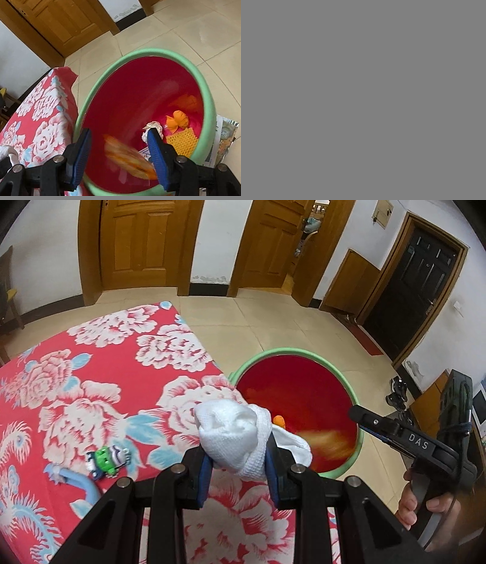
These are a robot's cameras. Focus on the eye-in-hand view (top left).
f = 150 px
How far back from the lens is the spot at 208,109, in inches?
The depth is 5.6 inches.
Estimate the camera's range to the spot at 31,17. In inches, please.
The depth is 55.1 inches.
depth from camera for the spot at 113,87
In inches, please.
It's about 12.2 inches away.
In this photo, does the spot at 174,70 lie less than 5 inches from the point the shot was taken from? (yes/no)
no
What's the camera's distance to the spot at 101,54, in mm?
Depth: 1461 millimeters.
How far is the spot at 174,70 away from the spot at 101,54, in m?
It's about 1.325 meters.
